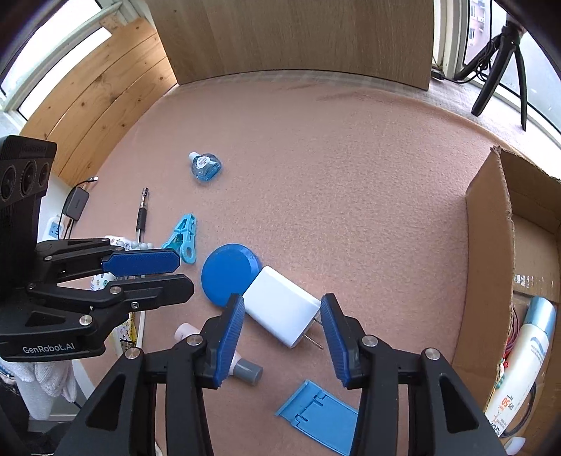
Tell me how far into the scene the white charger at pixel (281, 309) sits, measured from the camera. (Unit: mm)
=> The camera is 127 mm from the white charger at pixel (281, 309).
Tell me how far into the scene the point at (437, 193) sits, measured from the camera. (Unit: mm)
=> The camera is 149 mm from the point at (437, 193).
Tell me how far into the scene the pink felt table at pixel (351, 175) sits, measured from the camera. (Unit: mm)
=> The camera is 175 mm from the pink felt table at pixel (351, 175).
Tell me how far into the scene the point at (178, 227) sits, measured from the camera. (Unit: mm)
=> The camera is 187 mm from the point at (178, 227).
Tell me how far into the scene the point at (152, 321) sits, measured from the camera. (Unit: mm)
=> The camera is 173 mm from the point at (152, 321).
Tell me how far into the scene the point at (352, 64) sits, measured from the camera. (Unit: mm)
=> The camera is 229 mm from the point at (352, 64).
